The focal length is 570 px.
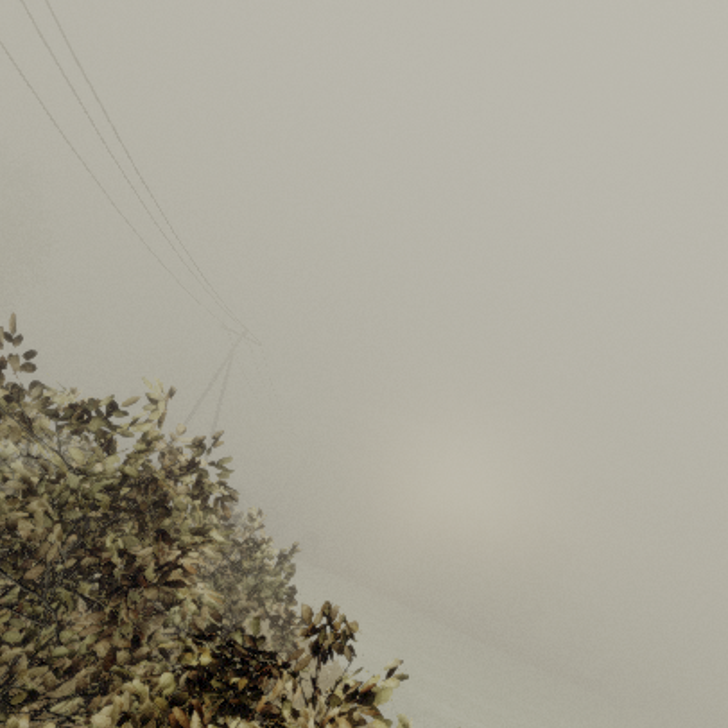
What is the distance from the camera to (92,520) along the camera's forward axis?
18.5 feet

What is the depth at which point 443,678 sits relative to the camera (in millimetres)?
26253

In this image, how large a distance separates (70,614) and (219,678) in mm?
2532

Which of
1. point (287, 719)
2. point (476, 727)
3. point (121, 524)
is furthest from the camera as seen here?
point (476, 727)

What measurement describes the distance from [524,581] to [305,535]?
84.5 feet

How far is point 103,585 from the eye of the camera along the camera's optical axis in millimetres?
4485

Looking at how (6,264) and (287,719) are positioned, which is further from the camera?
(6,264)

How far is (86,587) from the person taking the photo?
19.0 ft

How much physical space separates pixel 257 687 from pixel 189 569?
222 centimetres

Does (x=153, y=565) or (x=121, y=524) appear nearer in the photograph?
(x=153, y=565)

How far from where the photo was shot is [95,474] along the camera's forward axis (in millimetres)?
4628

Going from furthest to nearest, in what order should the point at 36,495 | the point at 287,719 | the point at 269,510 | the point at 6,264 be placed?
the point at 269,510
the point at 6,264
the point at 36,495
the point at 287,719

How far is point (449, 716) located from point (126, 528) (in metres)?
16.7

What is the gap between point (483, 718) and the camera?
821 inches

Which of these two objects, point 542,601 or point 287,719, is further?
point 542,601

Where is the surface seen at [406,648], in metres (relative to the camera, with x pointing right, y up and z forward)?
(2.42, -15.23, 30.82)
